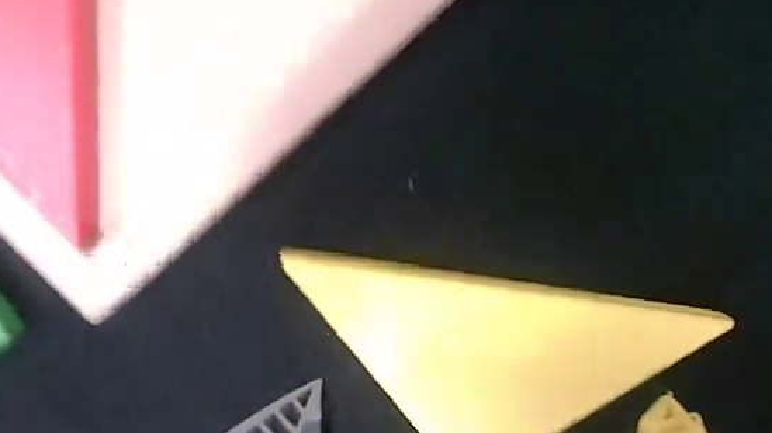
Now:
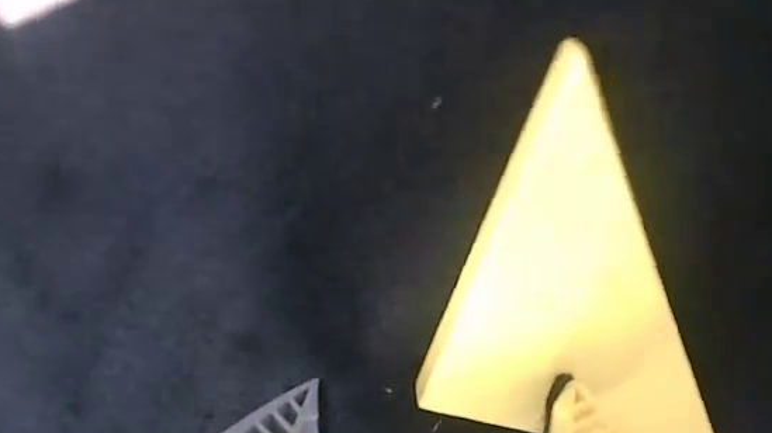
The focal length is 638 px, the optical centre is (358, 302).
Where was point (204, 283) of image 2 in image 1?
out of view
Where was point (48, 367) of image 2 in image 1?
out of view
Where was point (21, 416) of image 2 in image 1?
out of view
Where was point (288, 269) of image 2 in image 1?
hidden
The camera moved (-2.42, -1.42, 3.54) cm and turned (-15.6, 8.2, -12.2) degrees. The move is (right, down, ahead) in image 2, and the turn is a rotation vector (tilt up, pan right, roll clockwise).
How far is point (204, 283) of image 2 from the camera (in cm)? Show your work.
In image 1: out of view, so can't triangulate
Depth by eye ≈ 11.8 cm
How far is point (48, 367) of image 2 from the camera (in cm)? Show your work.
In image 1: out of view, so can't triangulate
Depth by eye ≈ 12.9 cm
